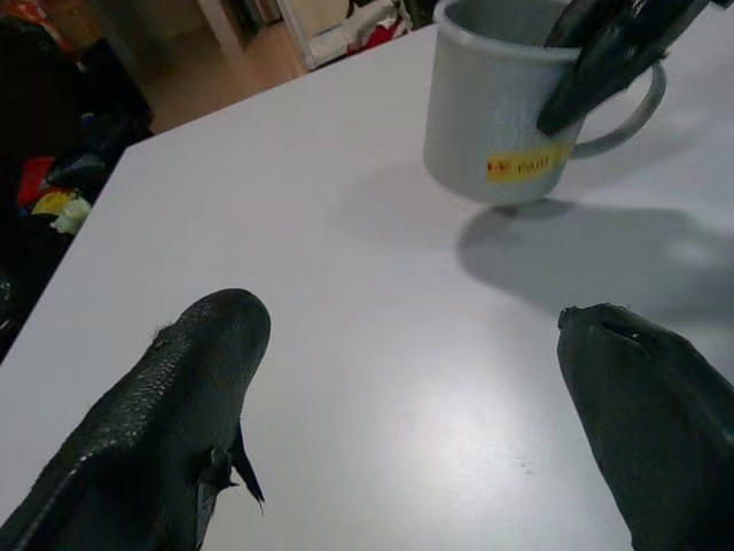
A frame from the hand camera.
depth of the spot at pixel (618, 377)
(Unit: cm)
8.0 centimeters from the camera.
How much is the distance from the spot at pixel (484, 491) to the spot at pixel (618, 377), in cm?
It's about 12.9 centimeters.
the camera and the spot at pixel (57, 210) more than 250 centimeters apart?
no
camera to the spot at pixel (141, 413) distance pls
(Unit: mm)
Maybe 61 millimeters.
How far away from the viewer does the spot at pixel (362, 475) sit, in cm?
20.7 centimeters, roughly.
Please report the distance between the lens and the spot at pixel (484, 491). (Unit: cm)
I'd estimate 18.8 centimeters.
